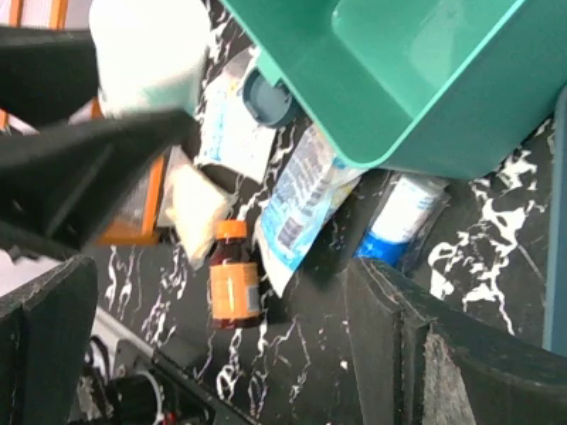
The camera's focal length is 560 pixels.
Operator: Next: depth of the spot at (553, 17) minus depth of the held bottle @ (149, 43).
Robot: 0.055 m
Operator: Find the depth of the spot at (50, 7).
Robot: 0.547 m
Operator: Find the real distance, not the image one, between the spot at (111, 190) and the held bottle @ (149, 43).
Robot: 0.071 m
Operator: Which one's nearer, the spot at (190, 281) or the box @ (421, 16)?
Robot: the box @ (421, 16)
